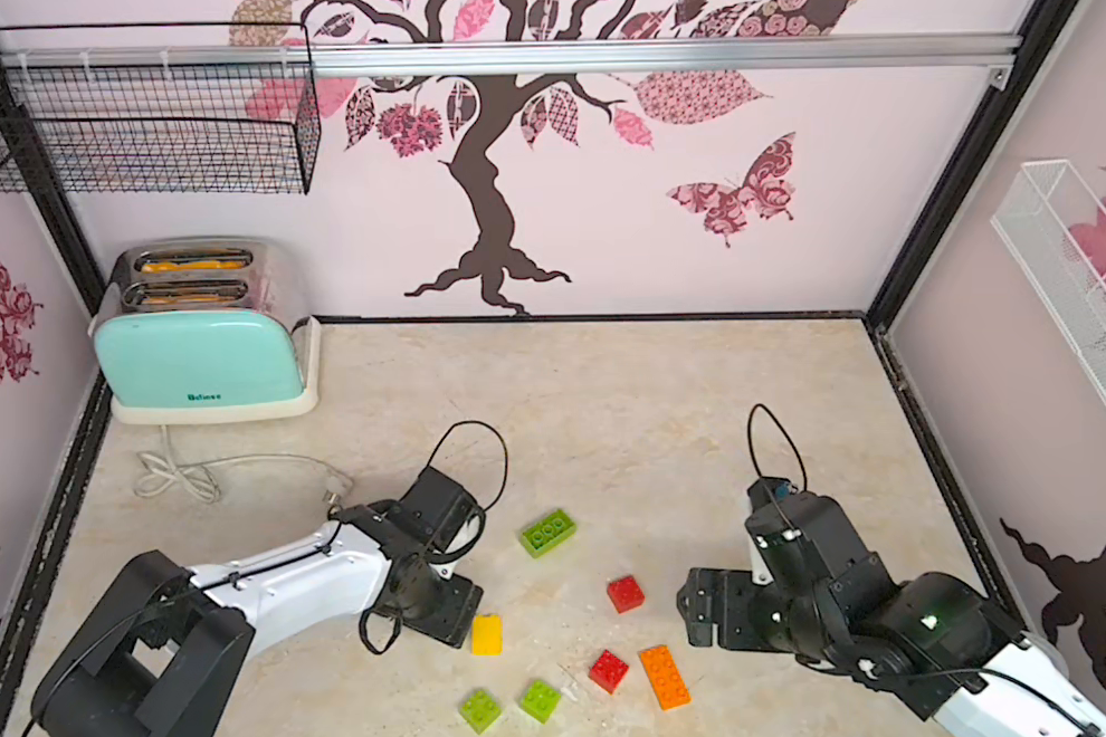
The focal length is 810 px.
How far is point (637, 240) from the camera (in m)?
1.18
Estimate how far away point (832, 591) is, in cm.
55.8
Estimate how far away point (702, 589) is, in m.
0.70
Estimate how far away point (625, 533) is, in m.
1.01
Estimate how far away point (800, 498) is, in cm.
61.2
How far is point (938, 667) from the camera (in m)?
0.49
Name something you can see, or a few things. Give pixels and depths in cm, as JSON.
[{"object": "long green lego brick", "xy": [542, 539], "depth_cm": 97.7}, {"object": "red lego brick", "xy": [609, 671], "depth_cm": 87.2}, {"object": "green lego brick", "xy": [541, 700], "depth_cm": 85.6}, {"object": "mint green toaster", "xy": [182, 319], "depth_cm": 100.6}, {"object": "green lego brick", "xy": [482, 708], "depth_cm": 85.5}, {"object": "orange lego brick", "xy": [661, 668], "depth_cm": 88.9}]
